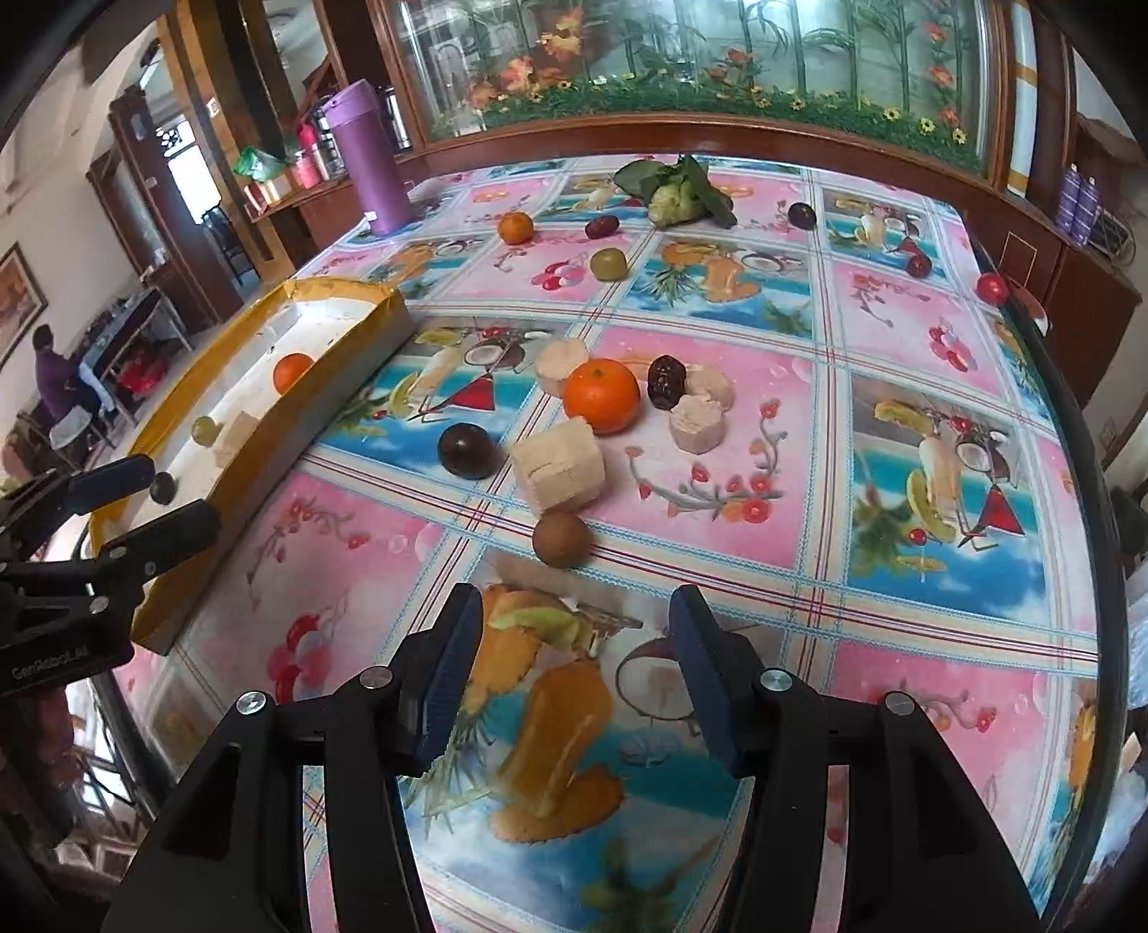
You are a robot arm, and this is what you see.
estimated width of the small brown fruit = 2.2 cm.
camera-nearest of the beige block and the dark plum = The beige block.
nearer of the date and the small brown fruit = The small brown fruit.
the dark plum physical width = 3.0 cm.
